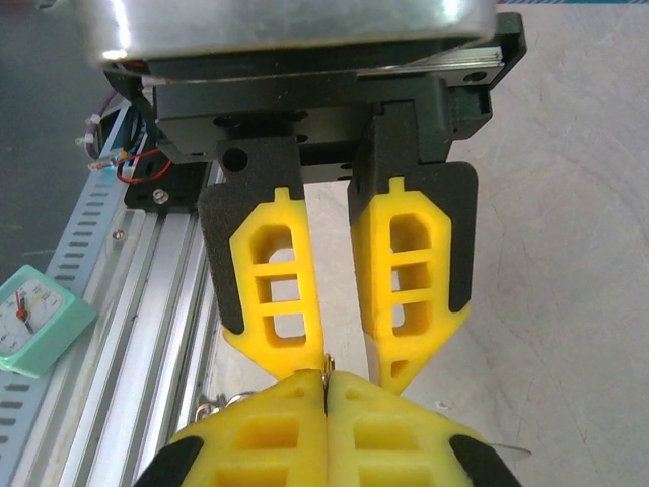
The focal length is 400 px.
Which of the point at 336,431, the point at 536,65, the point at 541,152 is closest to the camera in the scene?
the point at 336,431

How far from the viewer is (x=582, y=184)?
36.8 cm

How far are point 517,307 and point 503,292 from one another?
0.015 m

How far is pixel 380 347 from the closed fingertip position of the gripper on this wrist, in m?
0.022

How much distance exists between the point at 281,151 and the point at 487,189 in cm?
31.6

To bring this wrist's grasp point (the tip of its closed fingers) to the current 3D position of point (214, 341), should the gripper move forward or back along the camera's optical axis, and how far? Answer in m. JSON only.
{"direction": "forward", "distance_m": 0.207}

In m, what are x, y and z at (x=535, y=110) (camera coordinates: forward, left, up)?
(0.422, -0.231, 0.144)

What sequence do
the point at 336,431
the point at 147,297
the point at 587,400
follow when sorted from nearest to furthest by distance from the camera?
the point at 336,431 → the point at 587,400 → the point at 147,297

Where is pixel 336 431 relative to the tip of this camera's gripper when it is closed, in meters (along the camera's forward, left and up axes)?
(-0.027, -0.001, 0.004)

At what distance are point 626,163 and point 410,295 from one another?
1.299ft

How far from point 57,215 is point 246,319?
34.1 cm

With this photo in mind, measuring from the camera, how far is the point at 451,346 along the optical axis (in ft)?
0.961

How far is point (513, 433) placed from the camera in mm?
261

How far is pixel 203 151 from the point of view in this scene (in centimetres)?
11.3

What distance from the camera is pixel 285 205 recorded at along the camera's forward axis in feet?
0.326

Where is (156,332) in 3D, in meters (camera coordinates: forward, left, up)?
(0.303, 0.125, -0.067)

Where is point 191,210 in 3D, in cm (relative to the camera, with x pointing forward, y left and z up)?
(35.7, 11.5, 3.1)

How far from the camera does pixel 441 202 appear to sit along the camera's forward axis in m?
0.102

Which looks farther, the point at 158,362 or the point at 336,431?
the point at 158,362

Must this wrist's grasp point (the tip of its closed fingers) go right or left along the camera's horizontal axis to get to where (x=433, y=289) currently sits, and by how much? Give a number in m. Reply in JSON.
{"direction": "right", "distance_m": 0.029}

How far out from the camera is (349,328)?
30.1cm

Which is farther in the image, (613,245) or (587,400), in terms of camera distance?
(613,245)

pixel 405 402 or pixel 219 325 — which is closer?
pixel 405 402

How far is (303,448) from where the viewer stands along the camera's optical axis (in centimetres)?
6.1

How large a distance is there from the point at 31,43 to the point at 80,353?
0.433 m

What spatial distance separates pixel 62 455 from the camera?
0.260 meters
